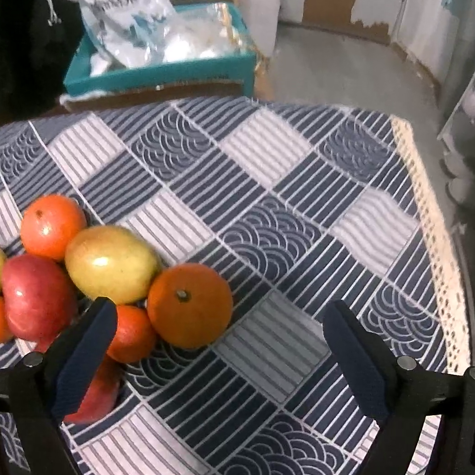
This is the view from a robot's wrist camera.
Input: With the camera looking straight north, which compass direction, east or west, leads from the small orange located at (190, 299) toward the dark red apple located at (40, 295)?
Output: west
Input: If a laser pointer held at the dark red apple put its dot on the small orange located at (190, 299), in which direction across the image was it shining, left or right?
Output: right
